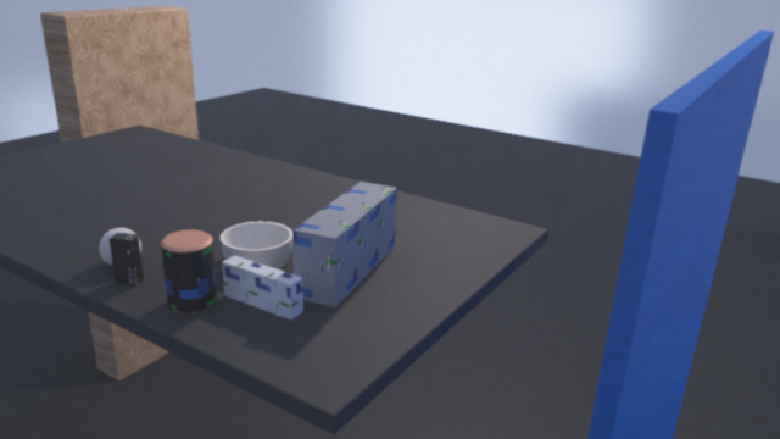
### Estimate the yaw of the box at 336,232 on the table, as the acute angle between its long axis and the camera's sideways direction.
68 deg

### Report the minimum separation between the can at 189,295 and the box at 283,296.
1.4 cm

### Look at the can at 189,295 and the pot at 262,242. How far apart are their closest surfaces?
7.0 cm

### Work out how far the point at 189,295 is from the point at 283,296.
13.9 cm

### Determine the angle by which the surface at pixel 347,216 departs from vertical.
90 deg

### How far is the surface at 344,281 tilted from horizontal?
90 deg

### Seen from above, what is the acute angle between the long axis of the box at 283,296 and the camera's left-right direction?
30 deg

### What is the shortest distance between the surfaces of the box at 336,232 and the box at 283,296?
2.7 cm

